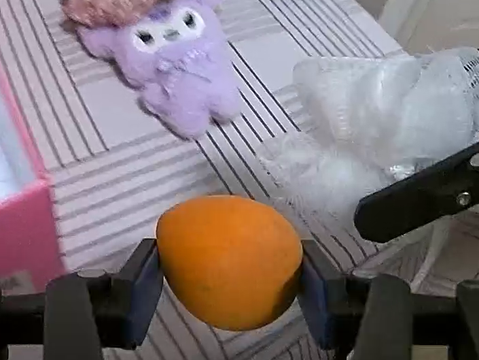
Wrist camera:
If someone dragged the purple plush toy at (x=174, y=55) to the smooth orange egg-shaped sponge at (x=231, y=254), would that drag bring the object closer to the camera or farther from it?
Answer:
closer
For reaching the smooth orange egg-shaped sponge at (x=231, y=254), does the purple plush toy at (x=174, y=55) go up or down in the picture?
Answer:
down
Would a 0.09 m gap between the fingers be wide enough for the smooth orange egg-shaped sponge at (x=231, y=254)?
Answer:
Yes
